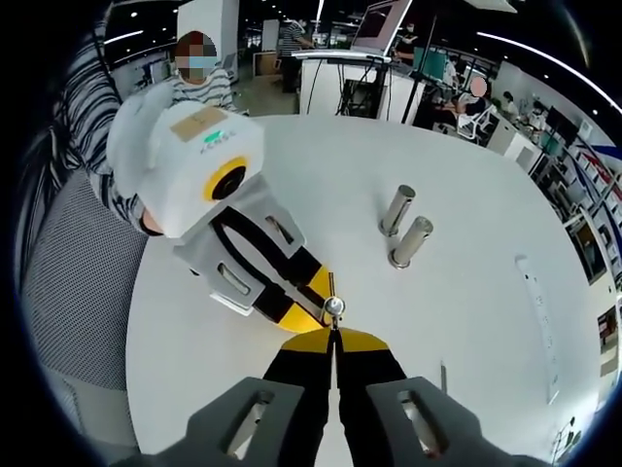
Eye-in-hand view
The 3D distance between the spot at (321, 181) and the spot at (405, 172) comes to 15.7 cm.
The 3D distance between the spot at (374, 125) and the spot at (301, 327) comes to 47.8 cm.
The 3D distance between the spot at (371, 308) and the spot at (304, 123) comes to 40.9 cm.
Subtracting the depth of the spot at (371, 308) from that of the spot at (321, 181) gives 10.2 cm.
